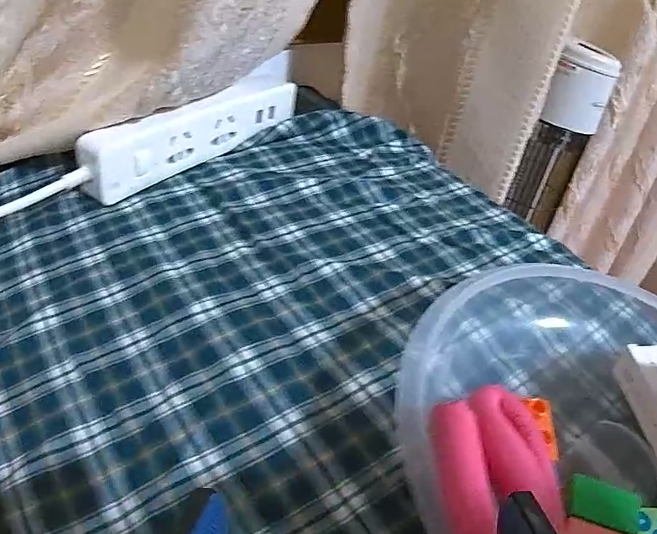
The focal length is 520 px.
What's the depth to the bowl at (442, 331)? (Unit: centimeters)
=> 22.0 centimeters.
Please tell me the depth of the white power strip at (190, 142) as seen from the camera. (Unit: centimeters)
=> 35.7 centimeters.
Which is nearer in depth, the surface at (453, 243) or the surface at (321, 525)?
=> The surface at (321, 525).
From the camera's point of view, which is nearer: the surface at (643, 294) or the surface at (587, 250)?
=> The surface at (643, 294).
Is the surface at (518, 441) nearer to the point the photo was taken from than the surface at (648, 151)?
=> Yes.
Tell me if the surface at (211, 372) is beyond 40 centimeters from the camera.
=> No.
